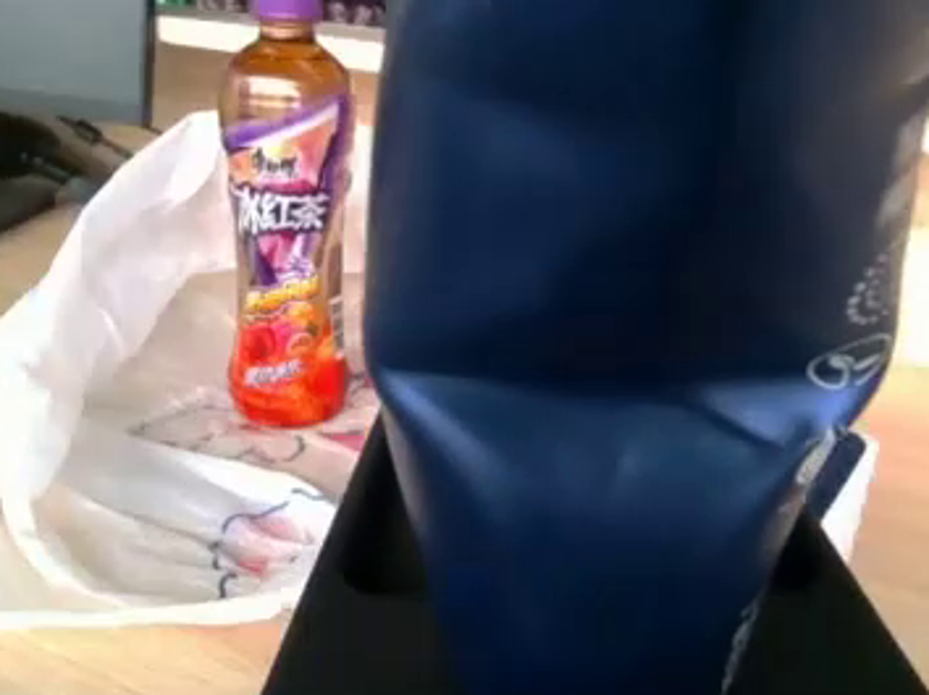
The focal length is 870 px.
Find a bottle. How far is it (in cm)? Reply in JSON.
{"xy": [284, 103], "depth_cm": 39.4}
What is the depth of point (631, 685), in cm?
6.4
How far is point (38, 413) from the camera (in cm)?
35.9
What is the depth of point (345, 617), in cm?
7.6
